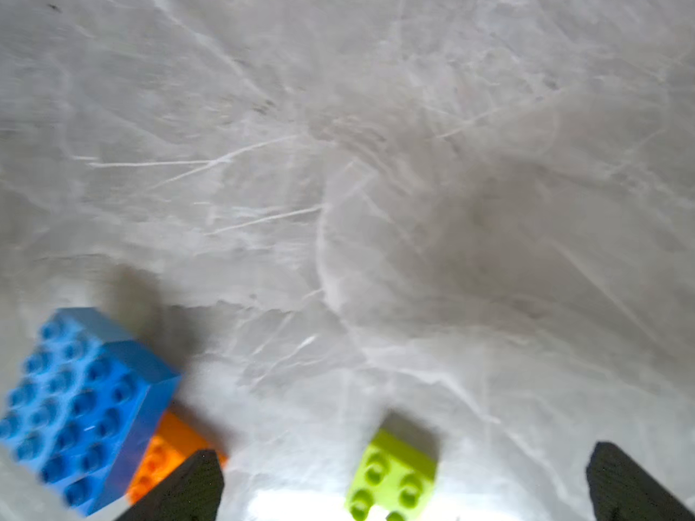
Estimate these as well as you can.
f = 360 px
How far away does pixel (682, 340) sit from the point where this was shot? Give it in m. Maybe 0.135 metres.
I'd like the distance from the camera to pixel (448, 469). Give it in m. Depth: 0.163 metres.
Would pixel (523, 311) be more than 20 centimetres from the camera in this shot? No.
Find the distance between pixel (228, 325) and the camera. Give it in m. Somewhere near 0.205 metres.
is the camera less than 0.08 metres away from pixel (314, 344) No.
